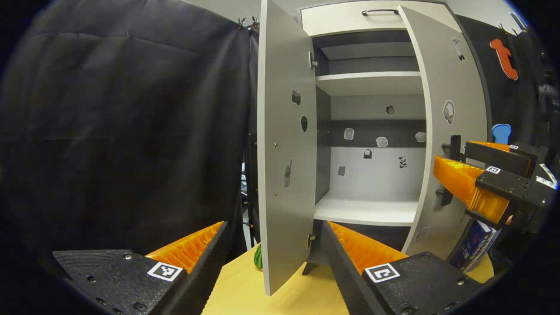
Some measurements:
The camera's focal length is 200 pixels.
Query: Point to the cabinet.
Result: (369,17)
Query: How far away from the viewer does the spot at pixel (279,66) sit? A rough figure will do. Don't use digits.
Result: thirty-one centimetres
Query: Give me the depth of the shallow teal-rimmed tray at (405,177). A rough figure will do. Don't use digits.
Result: shallow teal-rimmed tray not found
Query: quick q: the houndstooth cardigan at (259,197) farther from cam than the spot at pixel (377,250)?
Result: not visible
